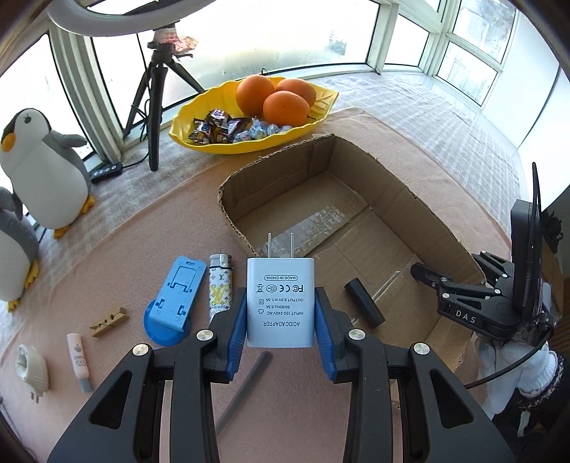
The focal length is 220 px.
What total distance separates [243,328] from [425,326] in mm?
207

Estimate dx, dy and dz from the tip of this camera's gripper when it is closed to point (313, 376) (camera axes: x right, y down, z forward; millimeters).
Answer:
(30, 93, 39)

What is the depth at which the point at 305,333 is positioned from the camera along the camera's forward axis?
0.099 m

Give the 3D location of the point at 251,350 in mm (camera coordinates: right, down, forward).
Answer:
(-27, 104, 180)

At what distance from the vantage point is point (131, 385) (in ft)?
0.145

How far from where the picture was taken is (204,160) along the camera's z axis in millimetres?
299

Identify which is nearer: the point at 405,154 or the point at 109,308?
the point at 109,308

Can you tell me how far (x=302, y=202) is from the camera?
257 mm

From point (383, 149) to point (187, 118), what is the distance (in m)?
0.337

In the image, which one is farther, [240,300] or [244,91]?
[244,91]

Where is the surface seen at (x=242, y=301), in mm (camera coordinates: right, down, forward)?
(-18, 31, 100)

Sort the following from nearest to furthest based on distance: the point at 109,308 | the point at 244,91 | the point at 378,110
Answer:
the point at 109,308
the point at 244,91
the point at 378,110

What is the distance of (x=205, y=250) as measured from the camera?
226 mm

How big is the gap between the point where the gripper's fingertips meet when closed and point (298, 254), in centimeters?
9.3

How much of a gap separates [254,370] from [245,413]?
0.149 ft

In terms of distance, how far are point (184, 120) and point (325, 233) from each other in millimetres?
276

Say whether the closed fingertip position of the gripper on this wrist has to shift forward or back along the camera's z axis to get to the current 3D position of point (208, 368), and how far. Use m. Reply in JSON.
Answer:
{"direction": "back", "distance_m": 0.069}

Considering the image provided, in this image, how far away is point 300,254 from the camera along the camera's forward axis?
0.221 metres

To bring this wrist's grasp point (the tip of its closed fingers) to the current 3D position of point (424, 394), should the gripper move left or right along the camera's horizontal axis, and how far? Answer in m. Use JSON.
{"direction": "right", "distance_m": 0.043}

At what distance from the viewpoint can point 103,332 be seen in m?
0.164

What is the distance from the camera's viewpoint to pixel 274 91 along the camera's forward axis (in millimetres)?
320

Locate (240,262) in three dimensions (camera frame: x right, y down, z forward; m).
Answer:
(-0.042, 0.027, 0.222)

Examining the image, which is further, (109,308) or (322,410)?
(109,308)

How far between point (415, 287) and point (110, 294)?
349mm

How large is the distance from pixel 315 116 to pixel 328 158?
0.424ft

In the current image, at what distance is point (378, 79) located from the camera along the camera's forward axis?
1.872 ft

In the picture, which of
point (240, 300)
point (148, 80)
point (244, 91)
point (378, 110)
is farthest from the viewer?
point (378, 110)
